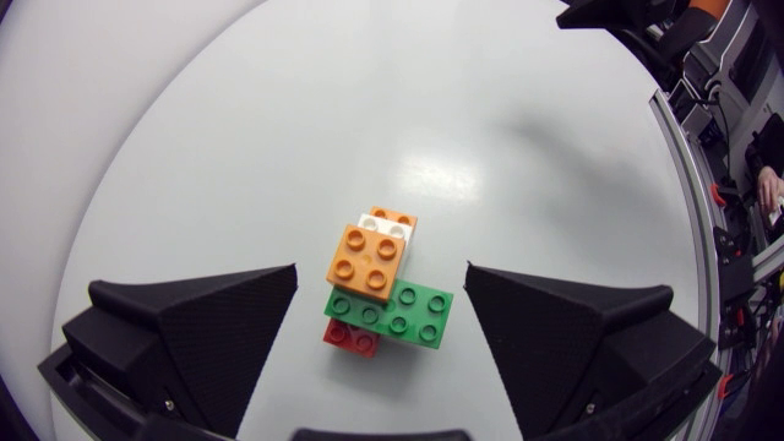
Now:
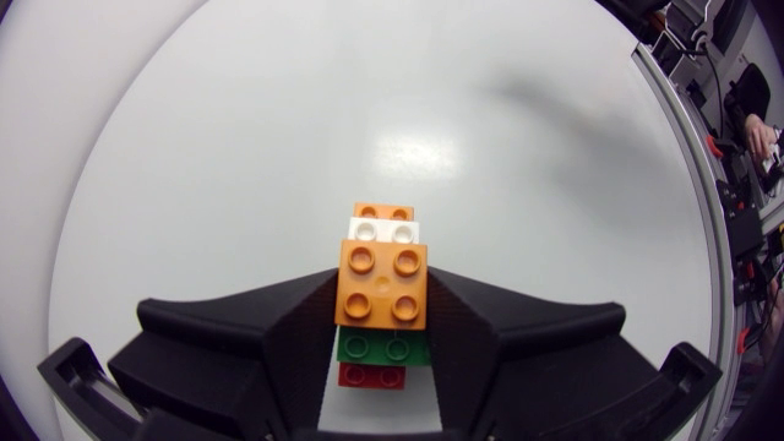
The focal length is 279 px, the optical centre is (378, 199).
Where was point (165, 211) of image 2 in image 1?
[205, 189]
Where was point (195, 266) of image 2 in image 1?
[226, 240]
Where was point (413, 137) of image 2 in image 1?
[432, 160]
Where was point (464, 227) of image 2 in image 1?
[464, 241]
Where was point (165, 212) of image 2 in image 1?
[205, 191]
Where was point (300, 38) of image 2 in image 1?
[345, 57]
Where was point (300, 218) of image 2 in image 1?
[327, 214]
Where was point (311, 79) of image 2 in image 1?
[351, 96]
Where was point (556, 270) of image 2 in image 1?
hidden
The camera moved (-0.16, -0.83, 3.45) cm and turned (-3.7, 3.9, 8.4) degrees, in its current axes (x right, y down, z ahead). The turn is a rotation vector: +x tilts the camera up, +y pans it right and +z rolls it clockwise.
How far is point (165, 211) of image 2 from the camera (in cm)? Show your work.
Match in image 1: (205, 189)
Lens distortion: too large to triangulate
Depth by eye: about 19.7 cm
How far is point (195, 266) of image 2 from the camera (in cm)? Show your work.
Match in image 1: (226, 240)
Lens distortion: too large to triangulate
Depth by eye: about 17.6 cm
